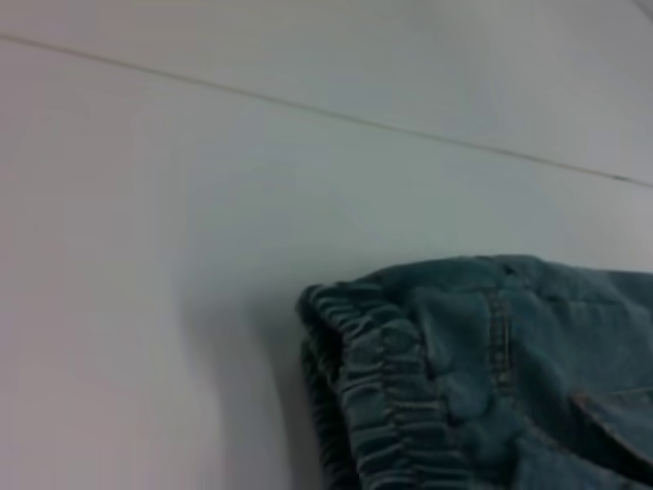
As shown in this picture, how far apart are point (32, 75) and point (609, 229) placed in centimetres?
39.6

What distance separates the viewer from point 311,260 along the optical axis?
0.300 m

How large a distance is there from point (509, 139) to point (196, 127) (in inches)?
10.59

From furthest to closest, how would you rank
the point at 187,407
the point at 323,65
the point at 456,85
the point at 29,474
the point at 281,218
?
1. the point at 456,85
2. the point at 323,65
3. the point at 281,218
4. the point at 187,407
5. the point at 29,474

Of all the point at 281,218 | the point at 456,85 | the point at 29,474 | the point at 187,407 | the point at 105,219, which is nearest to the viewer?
the point at 29,474

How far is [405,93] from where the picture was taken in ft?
1.513

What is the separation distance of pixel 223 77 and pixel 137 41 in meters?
0.051

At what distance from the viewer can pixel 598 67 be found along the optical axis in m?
0.718

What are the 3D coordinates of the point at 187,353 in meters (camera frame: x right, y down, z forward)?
(-0.050, 0.040, 0.238)

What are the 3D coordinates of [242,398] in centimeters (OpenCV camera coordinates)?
(-2.9, 5.7, 23.6)

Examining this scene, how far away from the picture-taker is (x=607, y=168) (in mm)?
539

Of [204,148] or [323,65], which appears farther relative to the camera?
[323,65]

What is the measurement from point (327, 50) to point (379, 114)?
0.068 m

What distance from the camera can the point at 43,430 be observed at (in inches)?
7.79

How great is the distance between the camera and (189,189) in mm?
295

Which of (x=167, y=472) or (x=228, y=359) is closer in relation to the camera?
(x=167, y=472)

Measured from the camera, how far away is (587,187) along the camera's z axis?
19.55 inches

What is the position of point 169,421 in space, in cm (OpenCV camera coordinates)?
(-5.2, 6.0, 21.8)

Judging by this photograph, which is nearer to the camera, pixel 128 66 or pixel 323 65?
pixel 128 66

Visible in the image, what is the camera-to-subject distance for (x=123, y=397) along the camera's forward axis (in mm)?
216

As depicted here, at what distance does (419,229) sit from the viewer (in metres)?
0.357

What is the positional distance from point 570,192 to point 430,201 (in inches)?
6.24

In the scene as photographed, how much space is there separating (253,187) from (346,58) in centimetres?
18.2
